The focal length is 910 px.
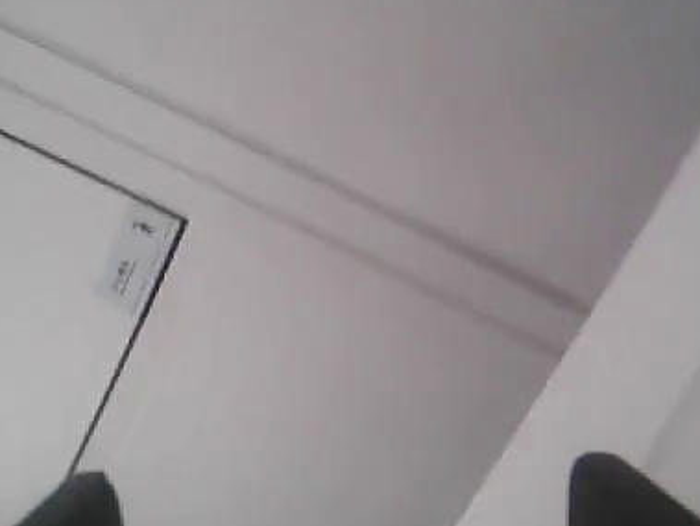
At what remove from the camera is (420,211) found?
2.971 ft

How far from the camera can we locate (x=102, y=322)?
3.072ft

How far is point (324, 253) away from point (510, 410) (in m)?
0.27

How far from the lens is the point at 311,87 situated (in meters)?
0.87

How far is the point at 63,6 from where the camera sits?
84.0 centimetres

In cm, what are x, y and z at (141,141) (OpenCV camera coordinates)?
(-20.1, -11.8, 87.8)

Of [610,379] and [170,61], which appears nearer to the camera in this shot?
[610,379]

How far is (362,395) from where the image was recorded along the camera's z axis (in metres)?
0.97

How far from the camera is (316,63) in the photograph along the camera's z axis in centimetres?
85.9

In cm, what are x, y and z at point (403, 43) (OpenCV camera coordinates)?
(4.9, -20.2, 84.9)

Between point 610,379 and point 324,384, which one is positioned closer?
point 610,379

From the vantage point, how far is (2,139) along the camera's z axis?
87.2 cm

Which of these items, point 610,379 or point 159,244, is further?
point 159,244

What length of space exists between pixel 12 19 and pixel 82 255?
231 mm

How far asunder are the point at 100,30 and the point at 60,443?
44.8cm

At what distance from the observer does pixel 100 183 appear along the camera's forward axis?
882mm

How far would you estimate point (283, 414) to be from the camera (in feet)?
3.22

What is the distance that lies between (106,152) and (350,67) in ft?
0.81

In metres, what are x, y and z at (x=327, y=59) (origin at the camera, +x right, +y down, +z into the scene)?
(-0.021, -0.189, 0.857)

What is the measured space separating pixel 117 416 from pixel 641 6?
0.66 meters

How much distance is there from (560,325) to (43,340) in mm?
537
